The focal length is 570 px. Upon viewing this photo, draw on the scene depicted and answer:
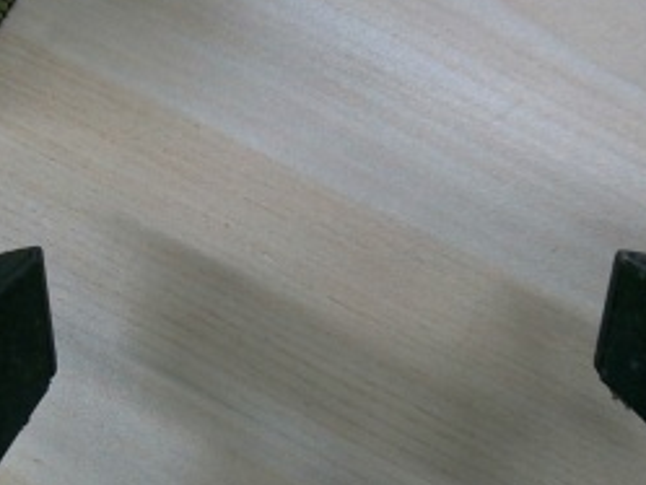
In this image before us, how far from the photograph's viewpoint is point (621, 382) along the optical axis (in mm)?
88

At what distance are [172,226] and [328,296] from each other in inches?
1.39

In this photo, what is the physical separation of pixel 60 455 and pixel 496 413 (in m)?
0.088

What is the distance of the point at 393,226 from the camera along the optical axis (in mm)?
116

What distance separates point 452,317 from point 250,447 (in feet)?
0.158

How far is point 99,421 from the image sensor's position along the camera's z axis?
113mm

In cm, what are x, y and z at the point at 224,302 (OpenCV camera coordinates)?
(-2.0, 1.2, 11.5)

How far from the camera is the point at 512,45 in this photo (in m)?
0.118

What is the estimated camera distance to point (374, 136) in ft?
0.384

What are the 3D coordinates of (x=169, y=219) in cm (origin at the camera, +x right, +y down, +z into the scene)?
(-3.2, -0.5, 11.6)

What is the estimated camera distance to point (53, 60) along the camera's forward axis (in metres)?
0.117

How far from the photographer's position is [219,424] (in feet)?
0.372

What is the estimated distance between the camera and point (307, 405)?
114mm

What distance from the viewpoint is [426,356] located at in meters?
0.114

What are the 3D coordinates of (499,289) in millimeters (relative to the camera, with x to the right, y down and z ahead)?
(35, 9, 115)

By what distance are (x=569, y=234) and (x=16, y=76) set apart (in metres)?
0.121

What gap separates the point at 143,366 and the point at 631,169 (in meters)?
0.106

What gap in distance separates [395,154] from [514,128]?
2.5 centimetres
